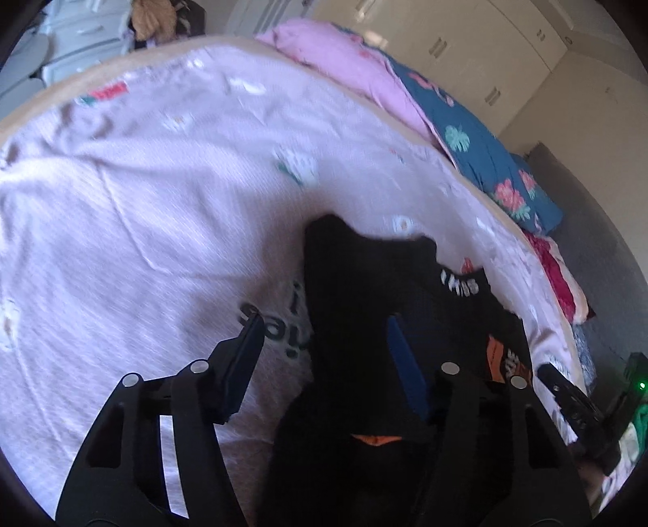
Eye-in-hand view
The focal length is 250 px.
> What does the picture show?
A wide-angle view of a bed with a pale sheet, a dark piece of clothing lying on it, black gripper parts in front, and pillows and cabinets behind.
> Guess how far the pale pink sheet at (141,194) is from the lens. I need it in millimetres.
~141 mm
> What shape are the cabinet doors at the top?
Rectangular
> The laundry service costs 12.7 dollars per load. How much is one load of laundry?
One load costs 12.7 dollars.
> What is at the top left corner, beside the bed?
It is a pale set of drawers with things on top.
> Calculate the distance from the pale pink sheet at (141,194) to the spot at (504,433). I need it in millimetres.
~232 mm
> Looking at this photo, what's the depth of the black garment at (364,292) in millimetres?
~171 mm
